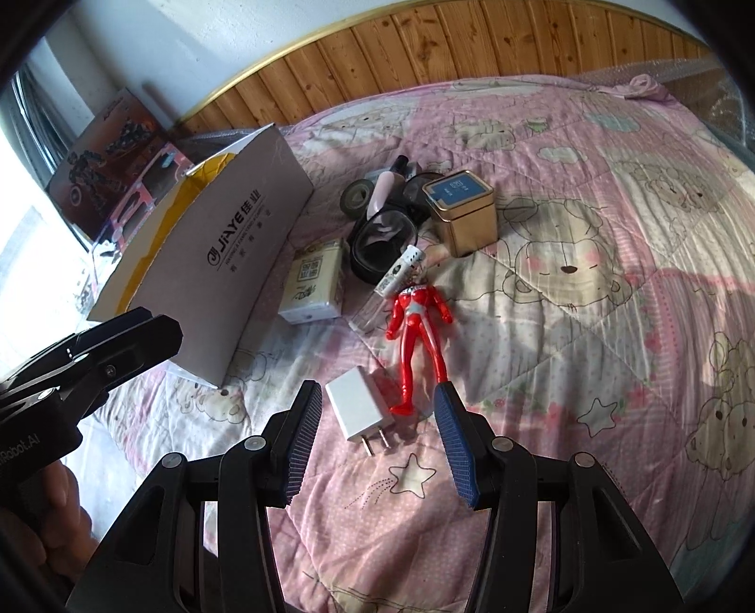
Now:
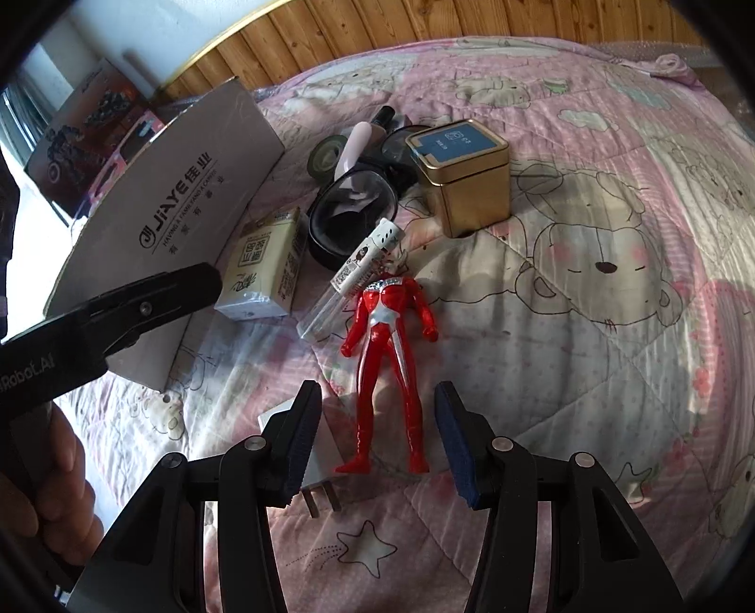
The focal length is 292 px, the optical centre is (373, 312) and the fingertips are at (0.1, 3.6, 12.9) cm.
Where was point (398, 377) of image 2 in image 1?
[428, 349]
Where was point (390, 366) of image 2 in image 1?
[422, 343]
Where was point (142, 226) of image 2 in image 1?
[209, 247]
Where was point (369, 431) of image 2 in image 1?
[410, 387]
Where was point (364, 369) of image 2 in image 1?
[404, 346]
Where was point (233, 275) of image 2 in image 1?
[293, 288]
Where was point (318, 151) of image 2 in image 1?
[348, 192]
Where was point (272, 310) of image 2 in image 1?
[328, 312]
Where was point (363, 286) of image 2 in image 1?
[398, 292]
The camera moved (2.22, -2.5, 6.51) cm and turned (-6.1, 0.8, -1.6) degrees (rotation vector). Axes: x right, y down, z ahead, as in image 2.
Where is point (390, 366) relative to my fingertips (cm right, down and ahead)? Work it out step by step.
Same point in image 1: (422, 343)
Lens distortion: small
Corrected for the turn = (422, 343) rotated by (6.1, -0.8, 1.6) degrees = (417, 313)
Parallax in y = 313 - 366 = -53 px
Pixels from centre = 313 - 312 = 1 px
Depth = (focal length * move down - pixels from centre * move ahead) / parallax = (292 * (-2.5) - 1 * 6.51) / (-53) = (-730 - 6.51) / (-53) = -736.51 / (-53) = 13.9 cm
Right of the camera = (x - centre x) * depth / focal length = (390 - 373) * 13.9 / 292 = 0.8 cm
Down from the camera = (y - centre y) * depth / focal length = (366 - 312) * 13.9 / 292 = 2.6 cm
Offset = (right, down, depth) - fingertips = (0.8, 2.6, 13.9) - (0.1, 3.6, 12.9) = (0.7, -1.0, 1.0) cm
Between the fingers? maybe
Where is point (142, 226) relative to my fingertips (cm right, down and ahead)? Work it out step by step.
Same point in image 1: (209, 247)
Lens distortion: too large to triangulate
Depth by eye ~ 16.6 cm
Right of the camera ~ -18.0 cm
Down from the camera ~ -6.7 cm
Offset = (right, down, depth) - fingertips = (-18.0, -6.7, 16.6) - (0.1, 3.6, 12.9) = (-18.1, -10.3, 3.7) cm
Between the fingers? no
